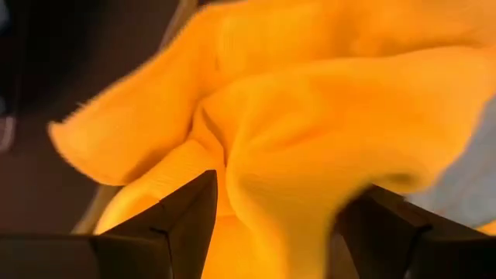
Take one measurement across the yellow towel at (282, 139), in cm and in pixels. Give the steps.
True span ≈ 16.9 cm
Edge pixels: (52, 139), (469, 139)
Apparent span = 469 − 52 = 417 px
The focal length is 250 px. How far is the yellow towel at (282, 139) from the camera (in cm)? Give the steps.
Depth = focal length × true span / apparent span = 250 × 16.9 / 417 = 10.1 cm
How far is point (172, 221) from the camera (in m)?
0.063
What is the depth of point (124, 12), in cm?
18.3
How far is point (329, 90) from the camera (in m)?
0.104
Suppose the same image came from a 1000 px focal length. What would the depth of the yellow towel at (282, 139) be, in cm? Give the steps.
Depth = focal length × true span / apparent span = 1000 × 16.9 / 417 = 40.5 cm
